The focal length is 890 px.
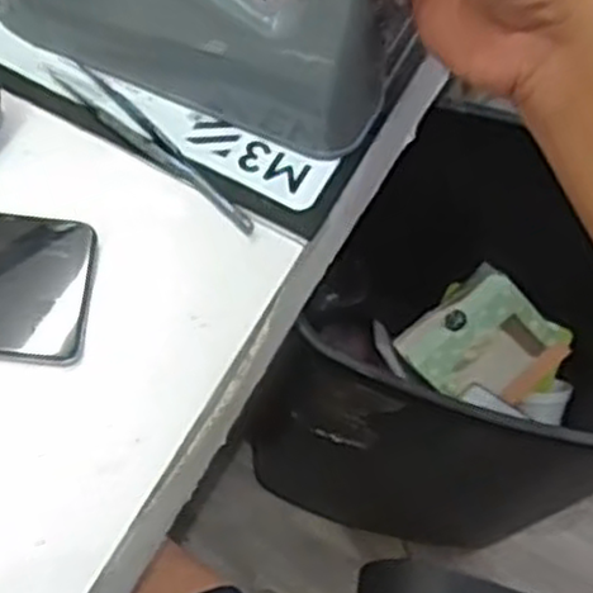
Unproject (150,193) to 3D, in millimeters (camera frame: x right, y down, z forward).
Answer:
(-72, -49, 442)

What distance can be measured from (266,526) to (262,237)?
76.2 cm

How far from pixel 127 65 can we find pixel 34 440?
20.8cm

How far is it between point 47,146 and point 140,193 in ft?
0.18

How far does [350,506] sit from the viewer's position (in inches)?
41.51

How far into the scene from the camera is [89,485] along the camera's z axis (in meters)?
0.37

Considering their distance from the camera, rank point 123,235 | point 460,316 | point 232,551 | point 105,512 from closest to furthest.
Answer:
point 105,512 < point 123,235 < point 460,316 < point 232,551

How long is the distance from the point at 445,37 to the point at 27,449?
249 mm

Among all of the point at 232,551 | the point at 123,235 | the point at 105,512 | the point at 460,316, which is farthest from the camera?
the point at 232,551

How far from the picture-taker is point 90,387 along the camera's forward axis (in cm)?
39.0

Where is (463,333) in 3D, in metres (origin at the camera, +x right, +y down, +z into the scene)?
(0.180, 0.045, 1.003)

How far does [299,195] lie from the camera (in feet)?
1.49

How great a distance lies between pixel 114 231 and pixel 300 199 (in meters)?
0.09

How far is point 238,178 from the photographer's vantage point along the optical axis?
0.45m

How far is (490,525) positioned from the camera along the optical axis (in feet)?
3.24

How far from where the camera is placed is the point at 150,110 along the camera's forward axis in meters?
0.47

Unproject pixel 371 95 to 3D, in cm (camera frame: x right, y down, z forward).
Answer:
(3.5, -9.5, 46.4)

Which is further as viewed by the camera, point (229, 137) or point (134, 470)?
point (229, 137)

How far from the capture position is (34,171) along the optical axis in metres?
0.44

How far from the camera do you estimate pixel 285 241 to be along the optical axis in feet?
1.45

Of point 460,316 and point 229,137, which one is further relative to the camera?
point 460,316
